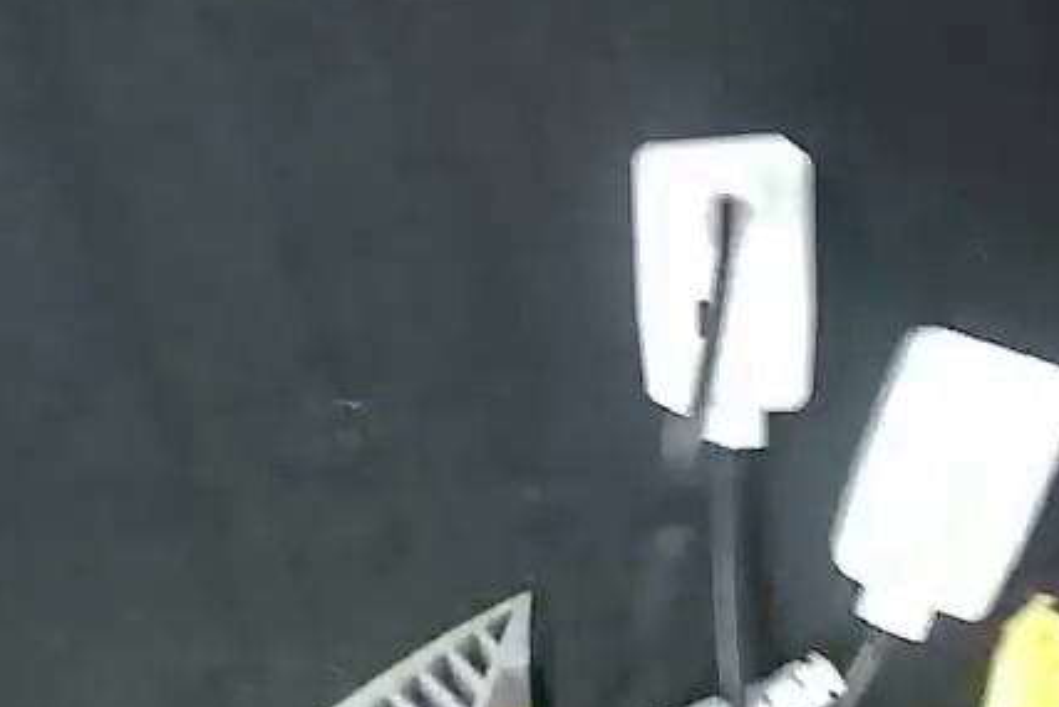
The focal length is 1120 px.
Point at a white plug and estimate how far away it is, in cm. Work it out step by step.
Pixel: (683, 177)
Edges: (638, 294), (814, 289)
Span in the image = √((814 - 638)² + (294 - 289)²) = 176 px
Actual span ≈ 3.2 cm
Distance from the camera = focal length × actual span / span in the image = 1120 × 3.2 / 176 = 20.4 cm
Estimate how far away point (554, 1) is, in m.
0.214
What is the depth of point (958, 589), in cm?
20.4
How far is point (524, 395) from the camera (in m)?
0.225
